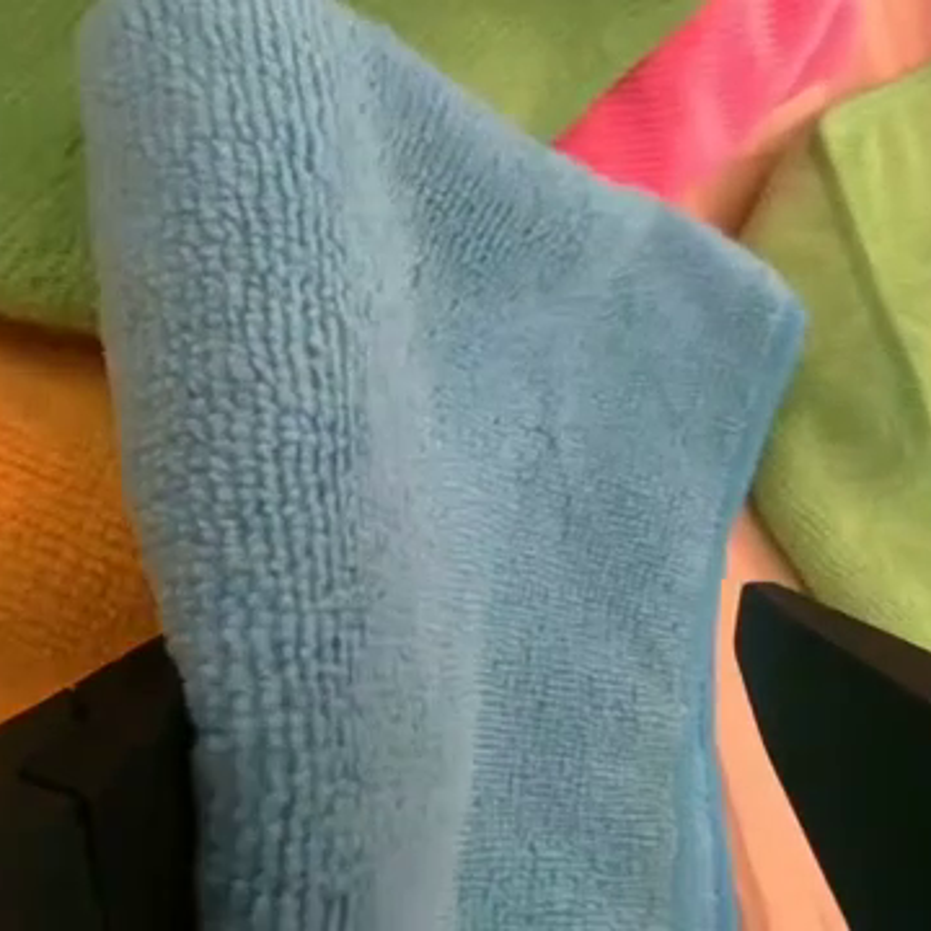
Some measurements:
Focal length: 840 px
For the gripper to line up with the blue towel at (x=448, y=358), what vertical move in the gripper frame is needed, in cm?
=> 2.7 up
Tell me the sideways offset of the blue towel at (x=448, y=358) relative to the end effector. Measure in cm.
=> 1.0 left
